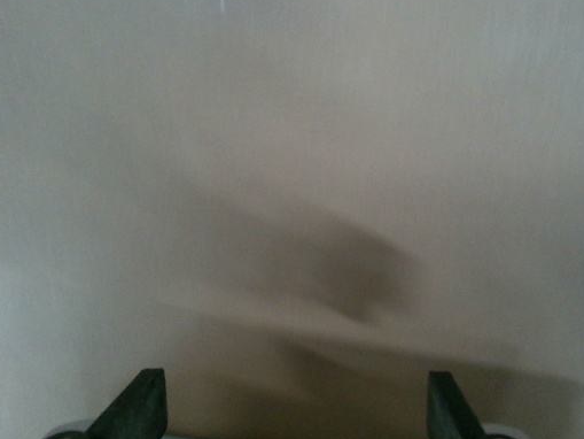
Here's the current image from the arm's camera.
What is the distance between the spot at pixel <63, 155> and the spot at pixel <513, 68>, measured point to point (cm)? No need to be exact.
18 centimeters
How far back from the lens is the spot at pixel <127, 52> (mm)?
168 millimeters
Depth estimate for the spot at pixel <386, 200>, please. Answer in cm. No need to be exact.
17 centimeters
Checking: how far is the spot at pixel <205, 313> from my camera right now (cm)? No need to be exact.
21 centimeters
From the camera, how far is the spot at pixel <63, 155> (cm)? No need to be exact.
19 centimeters
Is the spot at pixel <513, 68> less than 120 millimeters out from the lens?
no
